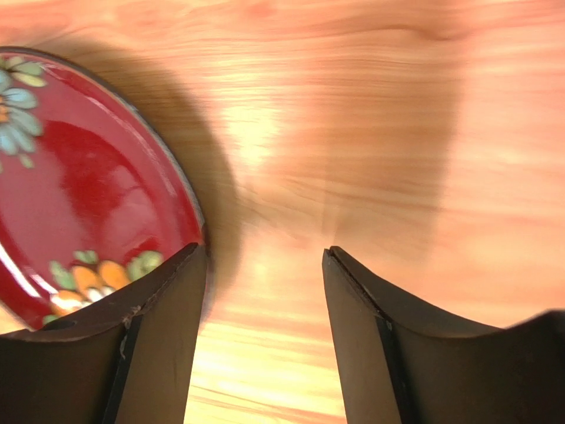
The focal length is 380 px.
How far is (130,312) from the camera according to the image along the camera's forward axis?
8.1cm

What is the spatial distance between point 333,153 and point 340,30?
0.042 m

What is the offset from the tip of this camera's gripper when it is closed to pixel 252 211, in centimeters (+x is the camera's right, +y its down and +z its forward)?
(-0.5, -1.7, 1.2)

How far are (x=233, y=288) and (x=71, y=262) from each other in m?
0.089

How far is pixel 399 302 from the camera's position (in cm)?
8.8

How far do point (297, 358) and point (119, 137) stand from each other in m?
0.133

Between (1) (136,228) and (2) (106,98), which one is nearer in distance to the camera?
(2) (106,98)

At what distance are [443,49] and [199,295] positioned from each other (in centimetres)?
11.6

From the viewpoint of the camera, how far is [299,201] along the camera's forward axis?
0.505ft

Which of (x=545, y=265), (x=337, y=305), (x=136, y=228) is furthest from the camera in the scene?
(x=136, y=228)

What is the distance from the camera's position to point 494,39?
4.59 inches

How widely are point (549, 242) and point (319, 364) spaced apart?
0.363 feet

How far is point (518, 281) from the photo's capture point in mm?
144

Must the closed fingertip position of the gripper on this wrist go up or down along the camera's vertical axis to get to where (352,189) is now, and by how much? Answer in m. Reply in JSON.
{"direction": "up", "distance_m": 0.025}

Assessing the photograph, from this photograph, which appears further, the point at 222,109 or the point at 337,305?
the point at 222,109

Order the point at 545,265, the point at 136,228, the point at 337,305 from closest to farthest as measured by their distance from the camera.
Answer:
the point at 337,305 → the point at 545,265 → the point at 136,228

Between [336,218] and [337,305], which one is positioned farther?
[336,218]

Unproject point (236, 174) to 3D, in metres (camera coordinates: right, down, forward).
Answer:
(-0.019, -0.016, 0.157)

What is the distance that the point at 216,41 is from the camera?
5.41 inches

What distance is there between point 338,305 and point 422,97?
2.90 inches

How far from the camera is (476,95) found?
0.405 ft

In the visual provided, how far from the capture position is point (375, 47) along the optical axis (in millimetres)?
125

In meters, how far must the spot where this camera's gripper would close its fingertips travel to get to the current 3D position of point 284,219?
0.019

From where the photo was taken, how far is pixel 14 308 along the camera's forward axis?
0.672 feet

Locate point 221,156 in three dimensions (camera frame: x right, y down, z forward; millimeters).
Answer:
(-25, -23, 155)

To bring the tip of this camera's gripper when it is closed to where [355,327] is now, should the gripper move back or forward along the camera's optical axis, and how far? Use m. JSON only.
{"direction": "back", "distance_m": 0.053}

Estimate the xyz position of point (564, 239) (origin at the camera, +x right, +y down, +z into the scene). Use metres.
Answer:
(0.096, 0.009, 0.134)
